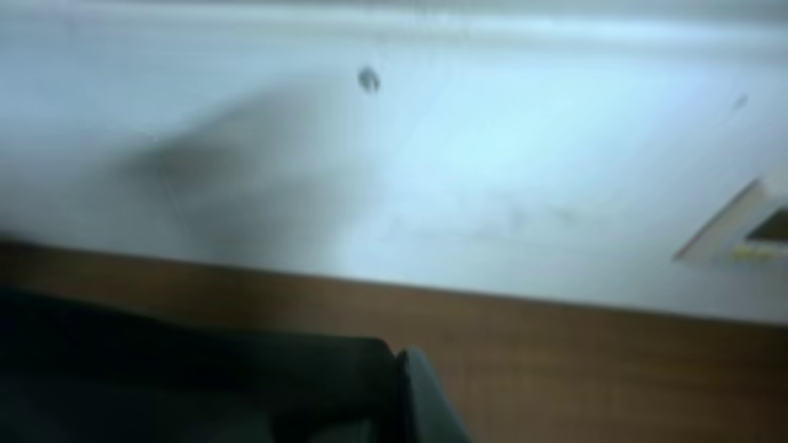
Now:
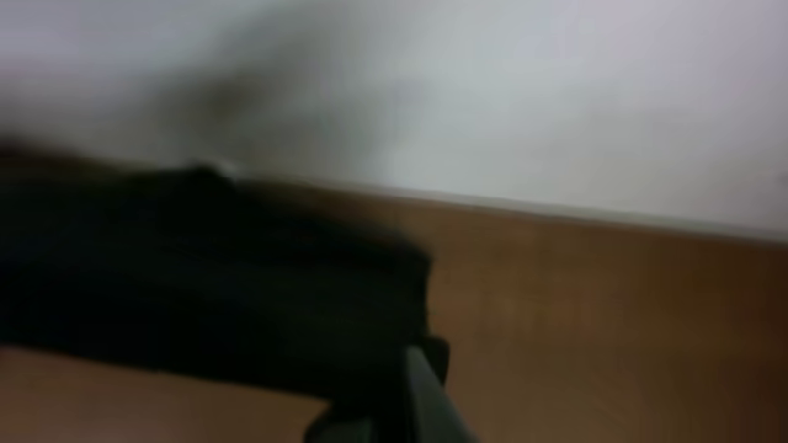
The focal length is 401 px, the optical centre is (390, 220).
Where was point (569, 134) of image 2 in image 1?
[491, 228]
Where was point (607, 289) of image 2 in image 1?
[536, 364]
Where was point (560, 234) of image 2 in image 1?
[493, 314]
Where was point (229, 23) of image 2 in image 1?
[202, 133]
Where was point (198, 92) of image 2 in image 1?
[163, 187]
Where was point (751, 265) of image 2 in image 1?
[650, 337]
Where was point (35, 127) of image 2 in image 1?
out of view
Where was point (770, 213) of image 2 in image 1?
[656, 292]
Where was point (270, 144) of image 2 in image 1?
[227, 233]
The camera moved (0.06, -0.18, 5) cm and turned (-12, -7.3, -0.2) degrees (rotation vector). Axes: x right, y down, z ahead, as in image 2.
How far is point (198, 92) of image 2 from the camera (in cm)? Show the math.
Same point in image 1: (163, 187)
Lens distortion: small
Without the rotation = (163, 187) rotated by (12, 7.3, 0.2) degrees = (219, 104)
Parallax in x = 219 - 198 = 21 px
Pixels from centre = 219 - 390 = -171 px
Depth = (focal length · move right - pixels from centre · move ahead) / parallax = (401 · 0.06 - (-171) · 5) / 21 = (24.06 - (-855)) / 21 = 879.06 / 21 = 41.9 cm
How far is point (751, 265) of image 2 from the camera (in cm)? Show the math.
Same point in image 1: (650, 337)
Lens distortion: small
Without the rotation = (650, 337) rotated by (12, 7.3, 0.2) degrees = (716, 258)
Parallax in x = 716 - 751 = -35 px
Pixels from centre = 716 - 390 = 326 px
Depth = (focal length · move right - pixels from centre · move ahead) / parallax = (401 · 0.06 - 326 · 5) / (-35) = (24.06 - 1630) / (-35) = -1605.94 / (-35) = 45.9 cm
